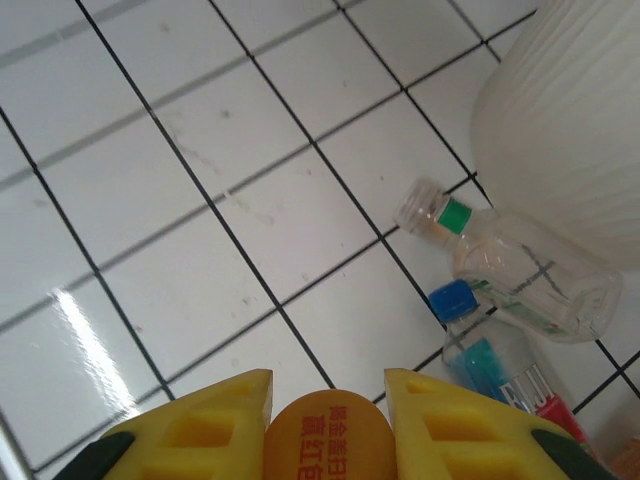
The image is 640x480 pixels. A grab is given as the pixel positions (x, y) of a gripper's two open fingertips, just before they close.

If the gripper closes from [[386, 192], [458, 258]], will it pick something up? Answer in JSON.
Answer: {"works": true}

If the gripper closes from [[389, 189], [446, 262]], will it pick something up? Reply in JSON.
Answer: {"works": true}

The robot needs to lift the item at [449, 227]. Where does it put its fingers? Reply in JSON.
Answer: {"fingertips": [[393, 189], [457, 251]]}

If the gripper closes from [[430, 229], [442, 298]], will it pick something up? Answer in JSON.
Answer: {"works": false, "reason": "finger_hits_object"}

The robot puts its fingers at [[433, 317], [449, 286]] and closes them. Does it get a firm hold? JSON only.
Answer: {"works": false, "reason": "too_narrow"}

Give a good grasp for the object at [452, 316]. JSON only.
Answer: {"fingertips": [[434, 268], [451, 339]]}

